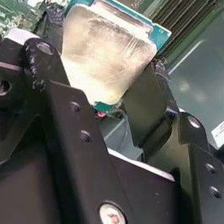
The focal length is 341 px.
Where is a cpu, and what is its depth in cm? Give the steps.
Location: (106, 59)
Edge pixels: (63, 28), (140, 73)
Span in pixels = √((140 − 63)² + (73 − 28)²) = 89 px
Actual span ≈ 4.0 cm
Distance = focal length × actual span / span in pixels = 341 × 4.0 / 89 = 15.3 cm
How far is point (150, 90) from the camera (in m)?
0.141
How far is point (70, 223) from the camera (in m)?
0.062
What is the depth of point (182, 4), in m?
0.297
